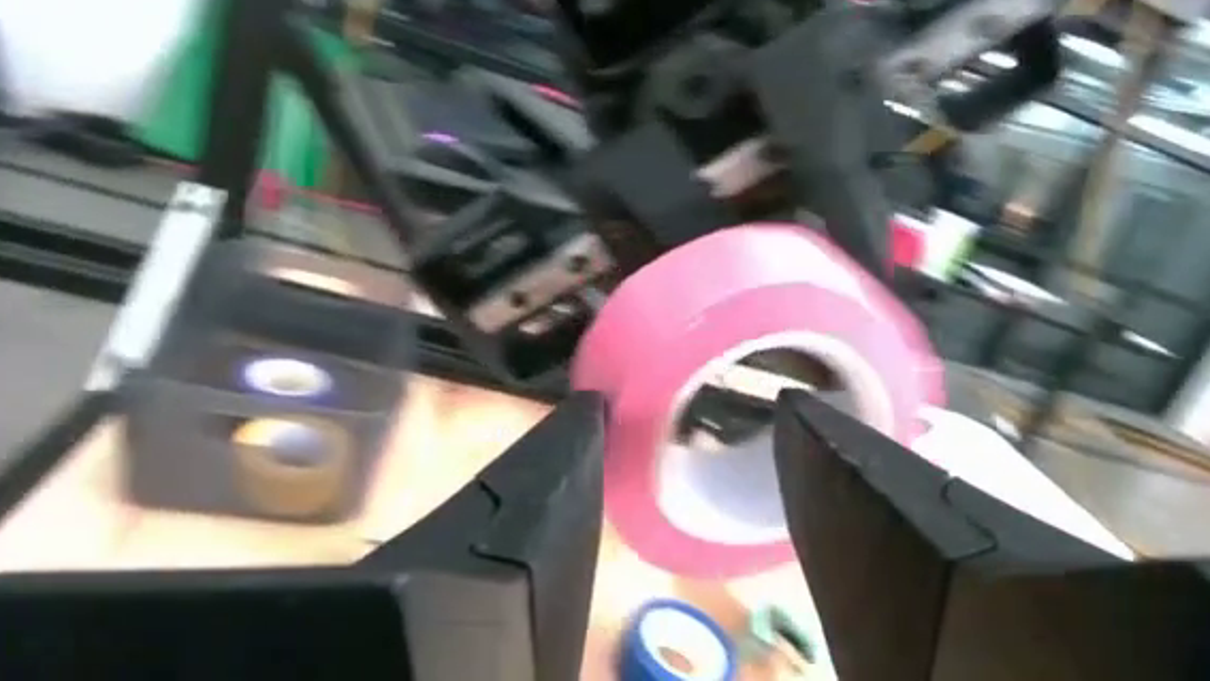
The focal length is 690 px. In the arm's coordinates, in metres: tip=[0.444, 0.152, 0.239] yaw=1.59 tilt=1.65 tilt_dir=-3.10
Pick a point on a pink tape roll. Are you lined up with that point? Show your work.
Pink tape roll: at (756, 289)
Going straight down, the gripper lands at: (701, 413)
Gap right in the image ≈ 0.003 m
Gap up in the image ≈ 0.003 m
Image right, in the arm's axes = (cos(yaw), sin(yaw)) = (cos(1.59), sin(1.59)) = (-0.019, 1.000)
Image up, in the arm's axes = (-sin(yaw), cos(yaw)) = (-1.000, -0.019)
Move = gap right * image right + gap up * image up = 0.003 * (-0.019, 1.000) + 0.003 * (-1.000, -0.019) = (-0.003, 0.003) m
Goal = tip + move = (0.444, 0.152) + (-0.003, 0.003) = (0.441, 0.155) m
Length of the move = sqrt((-0.003)^2 + 0.003^2) = 0.004 m
Lined up (within 0.02 m)? 0.004 < 0.02, so yes
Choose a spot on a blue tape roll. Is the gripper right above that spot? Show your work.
Blue tape roll: at (675, 641)
Going straight down, the gripper lands at: (701, 413)
Gap right in the image ≈ 0.081 m (as if seen from straight overhead; perspective puts the point's pixel left of the landing spot)
Gap up in the image ≈ 0.211 m (as if seen from straight overhead; perspective puts the point's pixel below the landing spot)
Image right, in the arm's axes = (cos(yaw), sin(yaw)) = (cos(1.59), sin(1.59)) = (-0.019, 1.000)
Image up, in the arm's axes = (-sin(yaw), cos(yaw)) = (-1.000, -0.019)
Move = gap right * image right + gap up * image up = 0.081 * (-0.019, 1.000) + 0.211 * (-1.000, -0.019) = (-0.213, 0.077) m
Goal = tip + move = (0.444, 0.152) + (-0.213, 0.077) = (0.231, 0.229) m
Length of the move = sqrt((-0.213)^2 + 0.077^2) = 0.226 m
Lined up (within 0.02 m)? 0.226 >= 0.02, so no
